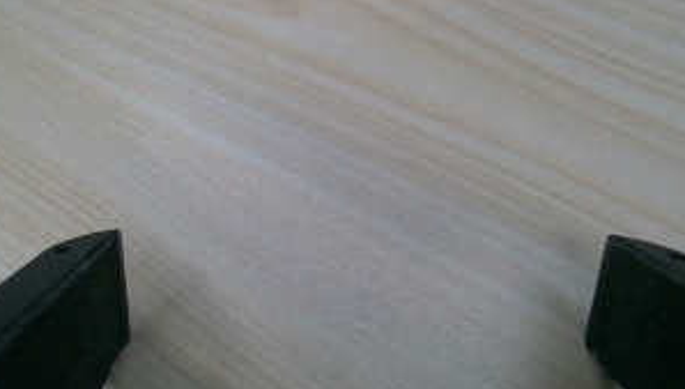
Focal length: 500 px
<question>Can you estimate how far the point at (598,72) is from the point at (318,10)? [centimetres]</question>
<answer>7.7 cm</answer>
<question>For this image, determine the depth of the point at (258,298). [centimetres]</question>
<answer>10.0 cm</answer>
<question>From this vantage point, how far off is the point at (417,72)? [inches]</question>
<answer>5.3 in</answer>
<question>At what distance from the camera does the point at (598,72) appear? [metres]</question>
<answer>0.137 m</answer>
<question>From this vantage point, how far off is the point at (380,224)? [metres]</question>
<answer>0.111 m</answer>
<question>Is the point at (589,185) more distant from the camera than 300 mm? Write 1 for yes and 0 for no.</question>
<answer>0</answer>
